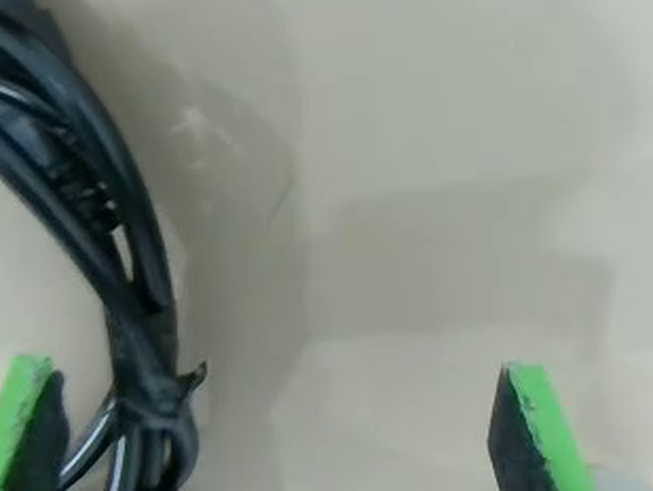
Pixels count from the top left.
Checking: how far is the surface at (168, 30) from my camera right now?
[a] 14.6 cm
[b] 7.2 cm
[c] 29.5 cm
[d] 3.6 cm
[a] 14.6 cm
Checking: how far is the surface at (263, 276) from my camera right now?
[a] 27.4 cm
[b] 16.6 cm
[b] 16.6 cm
Checking: how far is the surface at (203, 223) from my camera right now?
[a] 16.1 cm
[b] 31.3 cm
[a] 16.1 cm
